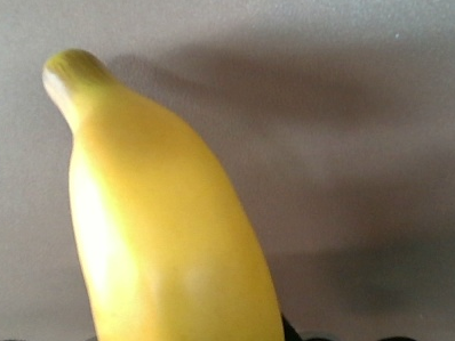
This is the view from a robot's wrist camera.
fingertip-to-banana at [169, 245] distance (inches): 3.4
